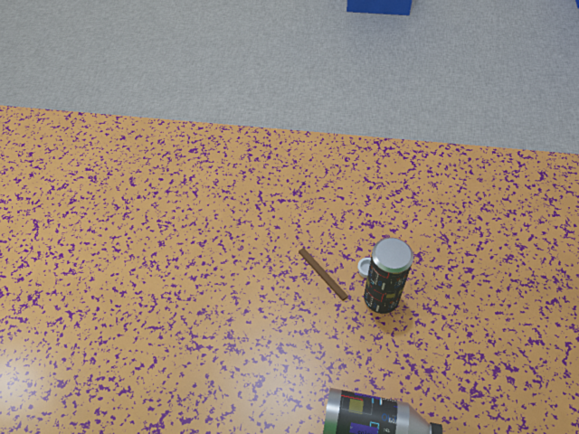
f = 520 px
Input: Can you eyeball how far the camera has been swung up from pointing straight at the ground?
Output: 35°.
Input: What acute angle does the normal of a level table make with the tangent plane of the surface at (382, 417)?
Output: 87°.
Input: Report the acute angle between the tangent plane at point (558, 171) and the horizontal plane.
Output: 0°.
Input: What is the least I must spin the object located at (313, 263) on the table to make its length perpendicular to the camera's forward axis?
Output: 53°.
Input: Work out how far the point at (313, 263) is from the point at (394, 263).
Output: 0.179 m.
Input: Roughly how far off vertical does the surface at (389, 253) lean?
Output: 90°.
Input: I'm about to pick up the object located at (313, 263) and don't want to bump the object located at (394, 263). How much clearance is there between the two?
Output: 0.023 m.
